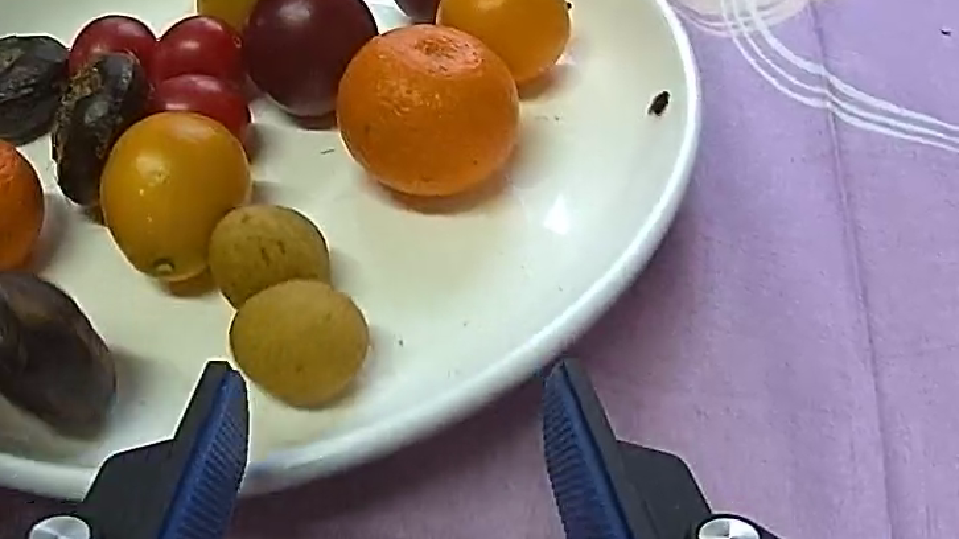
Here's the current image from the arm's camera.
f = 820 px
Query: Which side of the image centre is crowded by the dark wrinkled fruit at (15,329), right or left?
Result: left
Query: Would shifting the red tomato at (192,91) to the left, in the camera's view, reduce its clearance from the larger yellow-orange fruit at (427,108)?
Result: no
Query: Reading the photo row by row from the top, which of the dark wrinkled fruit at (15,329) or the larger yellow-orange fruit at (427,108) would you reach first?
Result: the larger yellow-orange fruit
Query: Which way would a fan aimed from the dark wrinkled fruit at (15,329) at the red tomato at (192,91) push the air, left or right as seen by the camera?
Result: right
